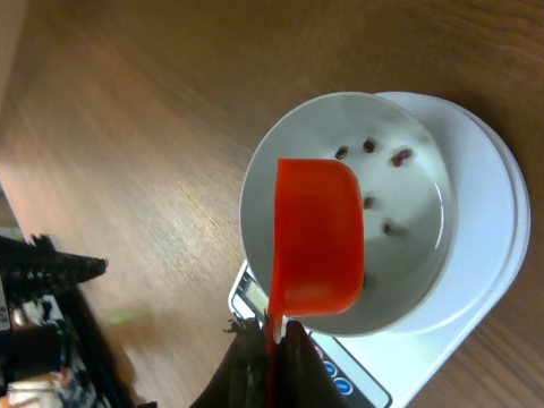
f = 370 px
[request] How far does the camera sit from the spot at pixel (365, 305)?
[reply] I'd say 0.20m.
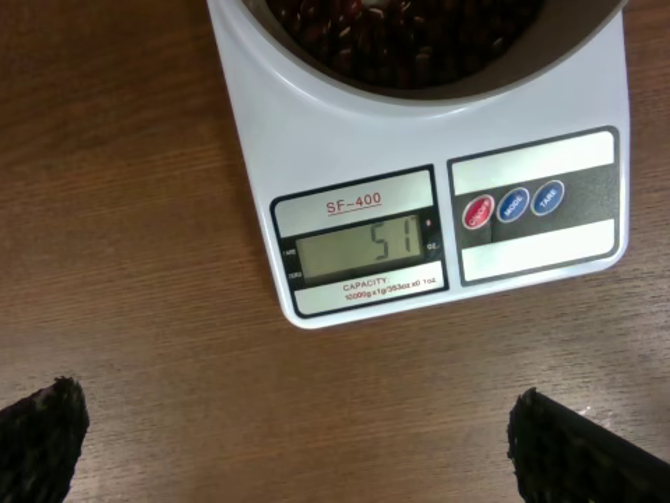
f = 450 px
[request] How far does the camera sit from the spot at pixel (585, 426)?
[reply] I'd say 0.08m.
